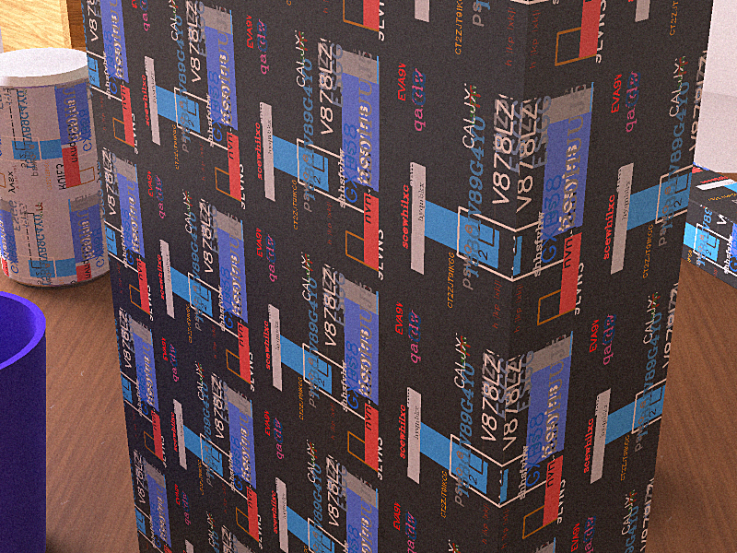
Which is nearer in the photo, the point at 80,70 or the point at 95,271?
the point at 80,70

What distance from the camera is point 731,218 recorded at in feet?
2.14

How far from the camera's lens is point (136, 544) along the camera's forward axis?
458mm

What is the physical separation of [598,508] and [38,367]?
208 millimetres

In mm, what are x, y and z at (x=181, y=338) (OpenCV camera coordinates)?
(-58, 19, 367)

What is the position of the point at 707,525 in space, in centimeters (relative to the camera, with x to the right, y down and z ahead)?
(13.4, 9.9, 46.8)

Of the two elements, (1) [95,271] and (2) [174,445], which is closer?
(2) [174,445]

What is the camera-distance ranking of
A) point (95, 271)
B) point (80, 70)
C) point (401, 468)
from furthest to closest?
point (95, 271), point (80, 70), point (401, 468)

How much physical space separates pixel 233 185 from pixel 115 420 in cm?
25.1

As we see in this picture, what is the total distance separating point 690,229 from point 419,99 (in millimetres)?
469

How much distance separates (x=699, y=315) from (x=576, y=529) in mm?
363

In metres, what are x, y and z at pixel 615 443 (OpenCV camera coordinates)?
(0.061, 0.041, 0.290)

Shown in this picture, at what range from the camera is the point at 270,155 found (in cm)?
29.9

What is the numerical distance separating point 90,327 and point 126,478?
0.14 m

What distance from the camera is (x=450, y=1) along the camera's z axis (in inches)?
9.18

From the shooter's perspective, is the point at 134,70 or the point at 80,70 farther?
the point at 80,70

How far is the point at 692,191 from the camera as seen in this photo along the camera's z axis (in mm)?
690

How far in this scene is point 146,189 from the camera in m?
0.36

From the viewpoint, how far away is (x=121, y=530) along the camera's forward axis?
466mm

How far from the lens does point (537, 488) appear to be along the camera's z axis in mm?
274

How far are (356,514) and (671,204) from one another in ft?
0.38

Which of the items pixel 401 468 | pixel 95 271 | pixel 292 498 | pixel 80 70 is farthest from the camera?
pixel 95 271

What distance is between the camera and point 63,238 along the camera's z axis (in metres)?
0.64
